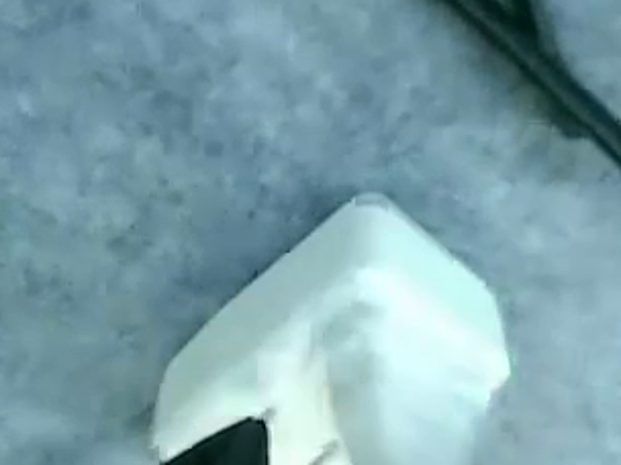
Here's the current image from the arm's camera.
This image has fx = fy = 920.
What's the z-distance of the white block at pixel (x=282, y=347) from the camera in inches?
4.8 inches.
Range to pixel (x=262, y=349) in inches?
4.8 inches.
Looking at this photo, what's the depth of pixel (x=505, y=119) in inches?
4.7 inches.
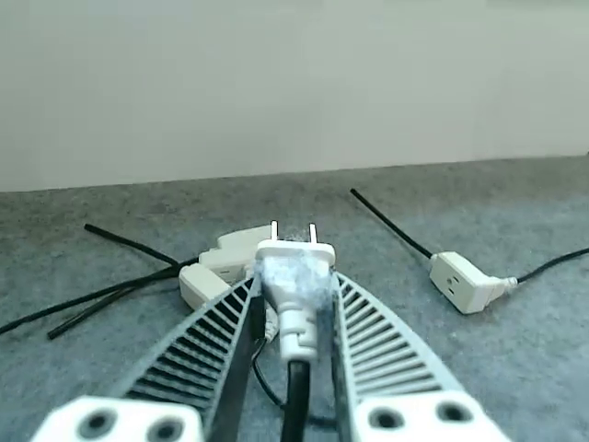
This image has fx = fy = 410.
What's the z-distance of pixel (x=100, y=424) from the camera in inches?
2.8 inches.
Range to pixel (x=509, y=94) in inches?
20.5 inches.
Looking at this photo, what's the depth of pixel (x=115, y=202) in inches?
16.5 inches.
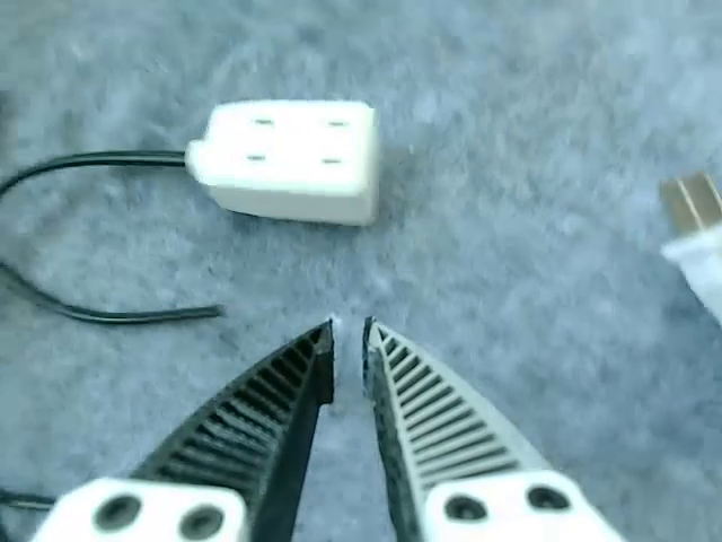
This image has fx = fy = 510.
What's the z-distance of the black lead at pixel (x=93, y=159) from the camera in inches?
6.7 inches.
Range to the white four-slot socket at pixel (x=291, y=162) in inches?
5.7 inches.
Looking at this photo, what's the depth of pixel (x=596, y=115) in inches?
6.0 inches.
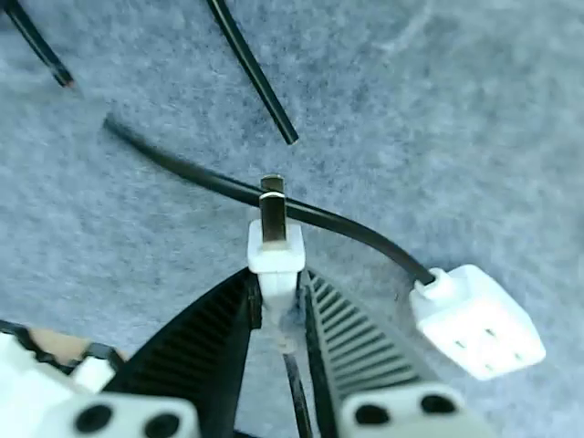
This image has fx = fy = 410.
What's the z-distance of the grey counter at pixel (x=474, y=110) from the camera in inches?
5.1 inches.
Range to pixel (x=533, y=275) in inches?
6.0 inches.
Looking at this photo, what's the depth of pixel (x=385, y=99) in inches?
5.2 inches.
